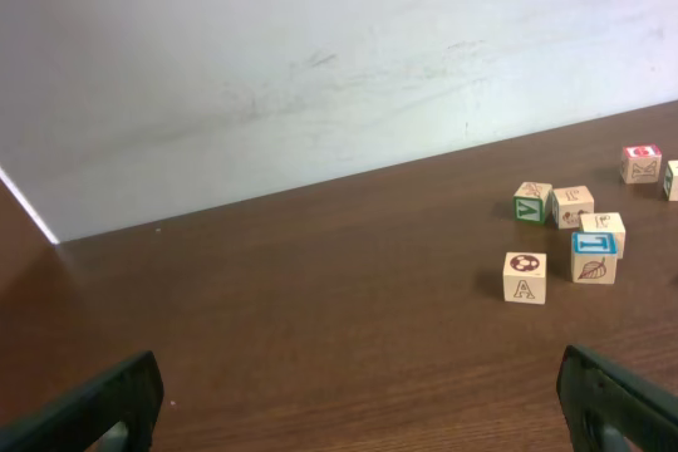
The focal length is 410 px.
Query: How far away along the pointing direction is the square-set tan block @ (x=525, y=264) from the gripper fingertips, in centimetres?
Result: 20.5 cm.
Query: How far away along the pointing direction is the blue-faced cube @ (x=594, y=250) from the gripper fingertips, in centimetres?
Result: 20.4 cm.
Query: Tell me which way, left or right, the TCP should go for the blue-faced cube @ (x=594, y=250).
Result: Right.
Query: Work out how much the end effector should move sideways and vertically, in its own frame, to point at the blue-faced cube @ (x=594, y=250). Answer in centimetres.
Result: Right by 18.0 cm; down by 8.3 cm.
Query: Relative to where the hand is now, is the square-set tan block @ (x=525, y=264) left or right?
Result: Right.
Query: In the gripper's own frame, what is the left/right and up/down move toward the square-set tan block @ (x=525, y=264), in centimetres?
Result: Right by 12.9 cm; down by 9.6 cm.
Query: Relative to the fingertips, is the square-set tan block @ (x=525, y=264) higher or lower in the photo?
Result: Higher.
